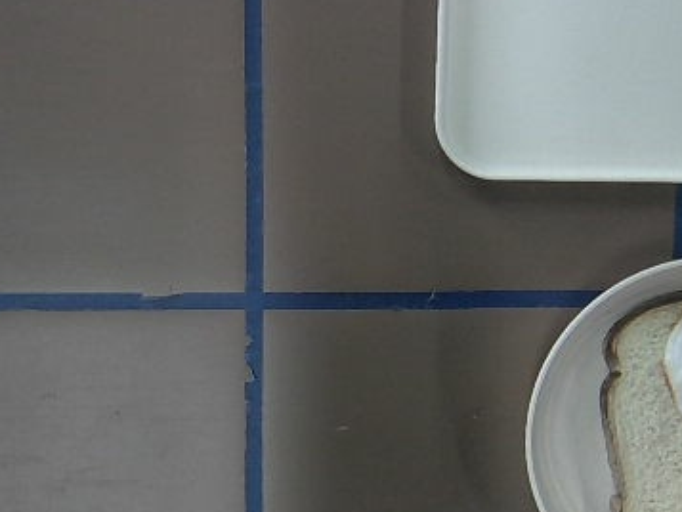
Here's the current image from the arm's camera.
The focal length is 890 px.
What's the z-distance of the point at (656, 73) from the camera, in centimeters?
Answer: roughly 51.3 cm
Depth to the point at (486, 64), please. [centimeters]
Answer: roughly 50.5 cm
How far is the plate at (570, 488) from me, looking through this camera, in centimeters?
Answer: roughly 50.7 cm
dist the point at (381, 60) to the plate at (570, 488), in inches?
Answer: roughly 10.3 in
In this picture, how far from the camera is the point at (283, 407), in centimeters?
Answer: roughly 50.2 cm
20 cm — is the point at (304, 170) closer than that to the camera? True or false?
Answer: false
